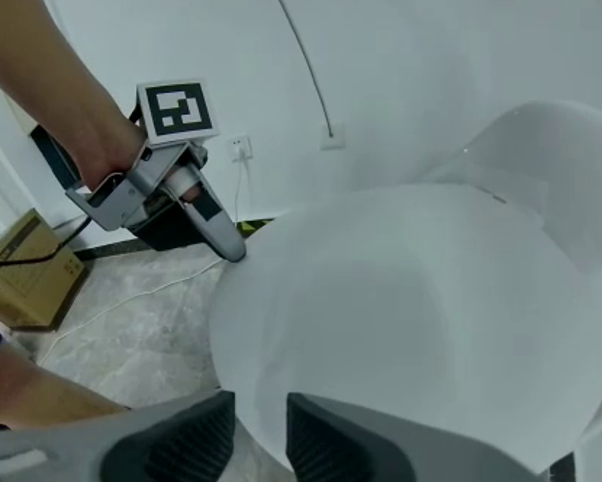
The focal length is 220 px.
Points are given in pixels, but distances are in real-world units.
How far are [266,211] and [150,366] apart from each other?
79.5cm

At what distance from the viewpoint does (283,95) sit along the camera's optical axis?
0.709 meters

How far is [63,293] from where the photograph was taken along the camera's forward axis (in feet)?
2.605

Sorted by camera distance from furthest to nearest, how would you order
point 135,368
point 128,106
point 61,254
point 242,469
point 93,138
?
1. point 61,254
2. point 128,106
3. point 135,368
4. point 242,469
5. point 93,138

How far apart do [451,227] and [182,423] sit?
318mm

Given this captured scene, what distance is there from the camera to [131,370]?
550 mm

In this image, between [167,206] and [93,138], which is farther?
[167,206]

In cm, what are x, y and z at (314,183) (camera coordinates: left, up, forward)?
(-5.6, 23.4, 91.4)

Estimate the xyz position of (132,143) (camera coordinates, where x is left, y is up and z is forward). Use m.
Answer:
(0.138, 0.091, 0.152)

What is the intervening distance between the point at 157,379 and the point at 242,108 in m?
0.992

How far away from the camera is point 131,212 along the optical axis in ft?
0.545

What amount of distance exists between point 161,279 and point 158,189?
0.920 m

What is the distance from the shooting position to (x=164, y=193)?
193 mm

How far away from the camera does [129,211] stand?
0.542 feet

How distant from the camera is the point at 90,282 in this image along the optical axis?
0.963 m

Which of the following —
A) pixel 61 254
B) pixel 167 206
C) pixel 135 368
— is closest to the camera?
pixel 167 206

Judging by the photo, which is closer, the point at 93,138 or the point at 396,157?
the point at 93,138

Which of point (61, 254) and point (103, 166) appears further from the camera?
point (61, 254)

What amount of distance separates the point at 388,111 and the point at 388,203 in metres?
0.618

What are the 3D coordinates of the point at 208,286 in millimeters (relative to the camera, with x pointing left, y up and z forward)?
(383, -183, 839)

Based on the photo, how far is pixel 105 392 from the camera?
47.6 cm

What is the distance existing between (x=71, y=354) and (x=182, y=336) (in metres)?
0.646

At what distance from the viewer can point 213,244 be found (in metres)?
0.218
